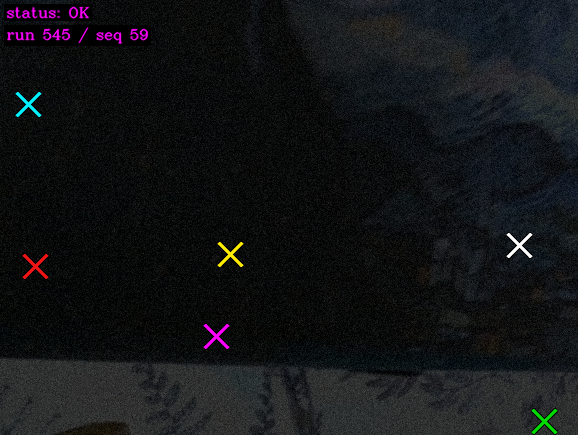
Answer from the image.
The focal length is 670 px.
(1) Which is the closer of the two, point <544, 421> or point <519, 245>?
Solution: Point <519, 245> sits closer.
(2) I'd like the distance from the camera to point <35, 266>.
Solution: Close to 6.7 cm.
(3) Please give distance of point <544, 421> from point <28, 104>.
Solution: Roughly 26.4 cm.
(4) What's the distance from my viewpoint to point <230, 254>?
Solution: Approximately 8.1 cm.
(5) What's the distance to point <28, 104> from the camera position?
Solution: It's roughly 6.7 cm from the lens.
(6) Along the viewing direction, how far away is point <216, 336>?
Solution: Approximately 8.0 cm.
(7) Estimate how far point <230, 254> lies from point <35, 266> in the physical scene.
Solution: approx 2.2 cm
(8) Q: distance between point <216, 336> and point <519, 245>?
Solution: I get 6.7 cm.
